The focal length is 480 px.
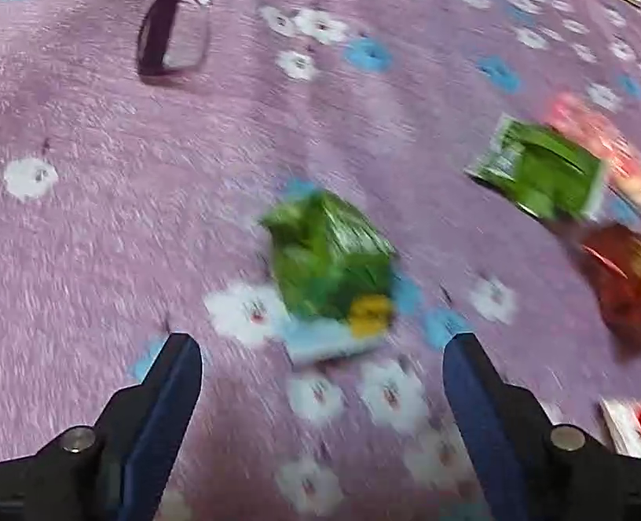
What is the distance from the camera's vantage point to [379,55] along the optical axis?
225mm

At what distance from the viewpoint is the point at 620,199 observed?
0.771 ft

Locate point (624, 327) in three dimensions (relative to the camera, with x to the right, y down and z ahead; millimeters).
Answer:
(132, 32, 179)

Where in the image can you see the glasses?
(177, 0)

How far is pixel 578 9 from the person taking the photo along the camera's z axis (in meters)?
0.317

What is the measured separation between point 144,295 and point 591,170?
194mm

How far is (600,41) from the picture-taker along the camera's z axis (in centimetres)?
30.0

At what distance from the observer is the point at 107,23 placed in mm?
191

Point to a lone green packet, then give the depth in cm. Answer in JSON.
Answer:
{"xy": [330, 264], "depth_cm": 14.2}

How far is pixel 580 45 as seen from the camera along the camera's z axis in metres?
0.286

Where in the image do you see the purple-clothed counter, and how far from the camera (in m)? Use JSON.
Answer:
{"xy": [75, 126], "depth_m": 0.168}

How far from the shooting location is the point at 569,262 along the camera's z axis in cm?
20.7

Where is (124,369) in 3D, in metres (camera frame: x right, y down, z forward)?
(-0.062, 0.036, 0.142)

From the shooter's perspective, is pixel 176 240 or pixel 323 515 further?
pixel 176 240

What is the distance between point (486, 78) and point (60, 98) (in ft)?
0.713

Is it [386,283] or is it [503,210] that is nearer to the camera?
[386,283]

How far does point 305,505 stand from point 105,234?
112 mm

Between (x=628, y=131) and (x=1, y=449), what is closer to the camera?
(x=1, y=449)

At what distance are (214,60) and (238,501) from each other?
17.7 cm

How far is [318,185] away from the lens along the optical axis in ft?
0.614
